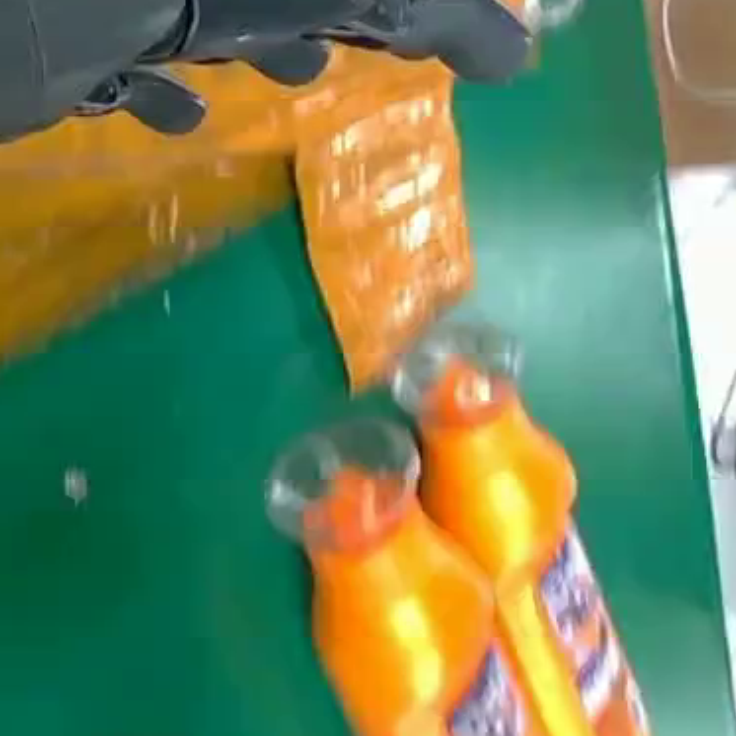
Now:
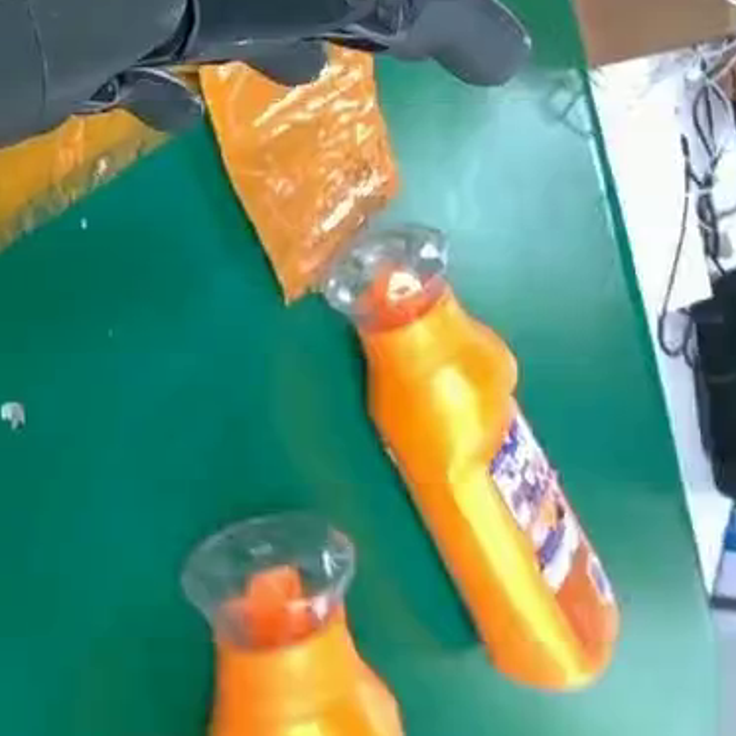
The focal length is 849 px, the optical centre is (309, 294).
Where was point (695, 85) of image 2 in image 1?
out of view
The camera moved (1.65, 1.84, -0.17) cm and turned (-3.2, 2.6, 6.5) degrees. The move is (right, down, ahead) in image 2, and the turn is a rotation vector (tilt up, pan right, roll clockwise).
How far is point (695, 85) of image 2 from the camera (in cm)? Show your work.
Match in image 1: out of view, so can't triangulate
Depth ≈ 93.1 cm
